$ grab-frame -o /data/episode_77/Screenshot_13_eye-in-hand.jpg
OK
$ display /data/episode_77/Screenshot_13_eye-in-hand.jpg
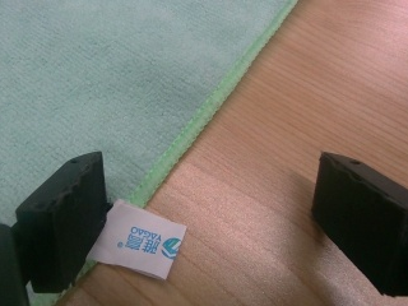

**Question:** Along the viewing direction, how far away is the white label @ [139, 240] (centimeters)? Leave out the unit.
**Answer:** 8.4

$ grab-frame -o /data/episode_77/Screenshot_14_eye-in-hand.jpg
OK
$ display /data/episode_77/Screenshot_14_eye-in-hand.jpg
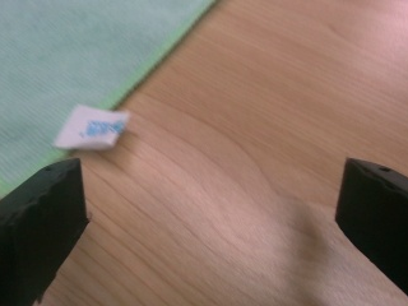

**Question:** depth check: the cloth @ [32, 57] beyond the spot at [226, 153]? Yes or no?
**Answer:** Yes.

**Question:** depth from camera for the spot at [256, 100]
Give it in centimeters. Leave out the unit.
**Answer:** 14.2

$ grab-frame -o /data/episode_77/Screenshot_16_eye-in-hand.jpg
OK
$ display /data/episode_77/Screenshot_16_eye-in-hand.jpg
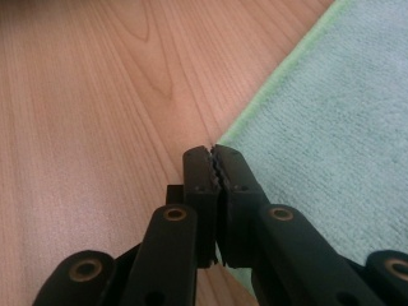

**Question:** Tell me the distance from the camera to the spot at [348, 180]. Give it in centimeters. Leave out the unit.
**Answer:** 11.3

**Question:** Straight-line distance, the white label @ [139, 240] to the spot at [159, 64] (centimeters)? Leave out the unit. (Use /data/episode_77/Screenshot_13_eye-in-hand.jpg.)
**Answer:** 8.3

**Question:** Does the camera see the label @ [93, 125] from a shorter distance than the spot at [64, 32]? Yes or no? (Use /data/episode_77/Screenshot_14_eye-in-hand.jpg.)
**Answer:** Yes.

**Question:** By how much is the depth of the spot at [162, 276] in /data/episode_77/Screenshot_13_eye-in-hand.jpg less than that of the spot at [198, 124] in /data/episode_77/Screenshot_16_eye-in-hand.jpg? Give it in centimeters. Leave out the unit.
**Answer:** 3.5

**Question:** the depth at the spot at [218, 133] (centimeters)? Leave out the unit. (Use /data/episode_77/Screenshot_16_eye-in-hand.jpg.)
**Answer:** 12.4

